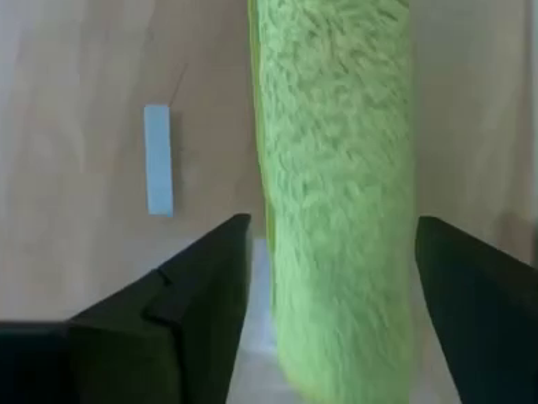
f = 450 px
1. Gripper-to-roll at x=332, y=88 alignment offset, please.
Left 2 mm and up 33 mm.
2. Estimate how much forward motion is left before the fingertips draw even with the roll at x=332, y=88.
20 mm.
